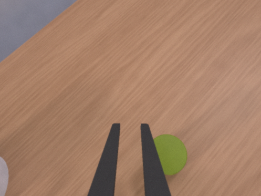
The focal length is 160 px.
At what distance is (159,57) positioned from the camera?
0.747 ft

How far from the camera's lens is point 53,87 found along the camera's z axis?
0.251 meters

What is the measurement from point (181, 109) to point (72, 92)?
0.154 meters

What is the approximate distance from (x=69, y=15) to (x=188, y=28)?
0.235 meters

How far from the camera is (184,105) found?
0.189m

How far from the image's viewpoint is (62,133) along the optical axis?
21.2 centimetres

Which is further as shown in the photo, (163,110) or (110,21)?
(110,21)

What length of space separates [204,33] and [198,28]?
0.046 ft

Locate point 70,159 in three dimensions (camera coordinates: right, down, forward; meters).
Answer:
(-0.071, 0.074, 0.194)

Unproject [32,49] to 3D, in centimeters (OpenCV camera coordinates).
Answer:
(-18.4, -9.0, 30.4)

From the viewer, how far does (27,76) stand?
27.6 centimetres

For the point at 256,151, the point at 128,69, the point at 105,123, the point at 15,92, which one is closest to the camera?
the point at 256,151

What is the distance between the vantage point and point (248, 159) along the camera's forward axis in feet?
0.499

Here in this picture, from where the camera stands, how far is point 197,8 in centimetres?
25.0

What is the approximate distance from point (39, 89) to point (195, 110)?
232mm

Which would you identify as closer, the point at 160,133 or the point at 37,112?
the point at 160,133

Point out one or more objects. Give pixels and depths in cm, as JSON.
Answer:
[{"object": "cylinder", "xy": [170, 153], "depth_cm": 12.6}]

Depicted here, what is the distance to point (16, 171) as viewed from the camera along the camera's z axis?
0.671ft
